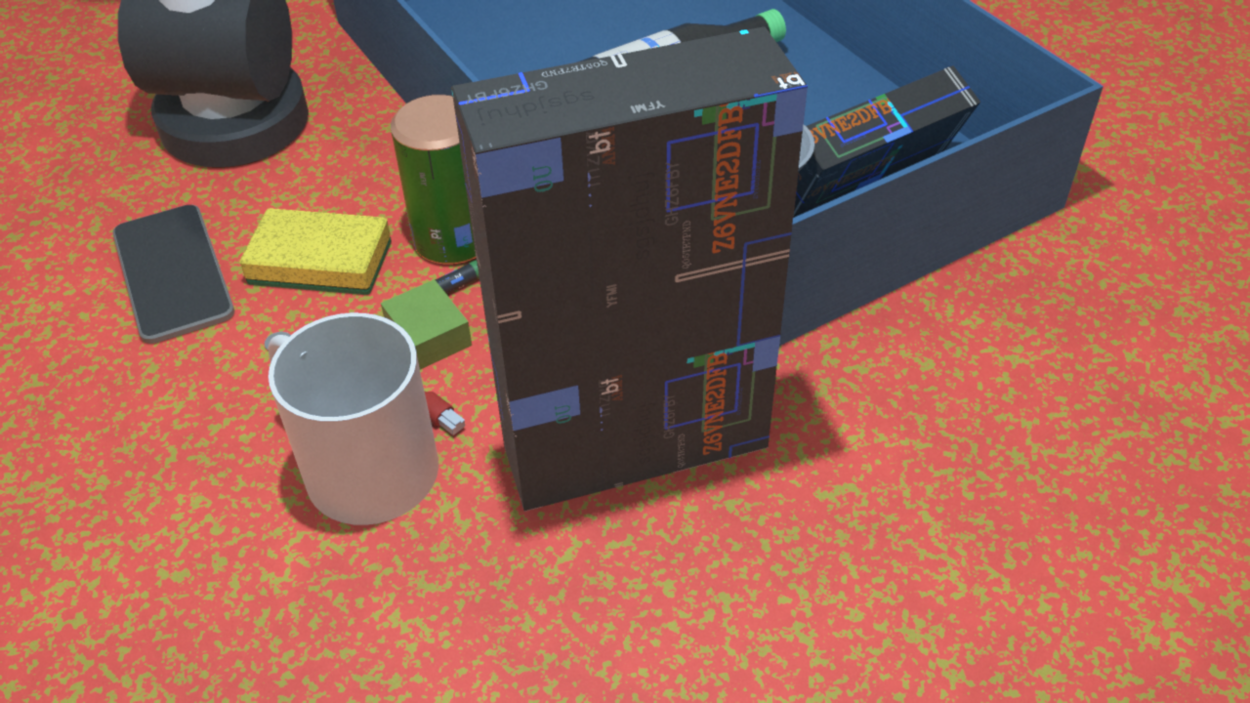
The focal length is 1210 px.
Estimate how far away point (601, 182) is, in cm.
62.1
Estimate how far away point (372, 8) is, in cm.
109.0
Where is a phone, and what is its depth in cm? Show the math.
Position in the image: (172, 273)
Endpoints: (127, 286), (216, 259)
Size in pixels = sqrt((216 - 127)^2 + (286 - 259)^2) = 93 px
True size ≈ 7.1 cm
Depth = focal length * true size / size in pixels = 1210 * 7.1 / 93 = 92.4 cm
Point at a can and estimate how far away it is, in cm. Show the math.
Position in the image: (434, 180)
Endpoints: (419, 98), (443, 263)
Size in pixels = sqrt((443 - 419)^2 + (263 - 98)^2) = 167 px
True size ≈ 13.0 cm
Depth = focal length * true size / size in pixels = 1210 * 13.0 / 167 = 94.2 cm
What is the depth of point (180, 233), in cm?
98.8
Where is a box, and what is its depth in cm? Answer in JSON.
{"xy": [883, 137], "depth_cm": 92.7}
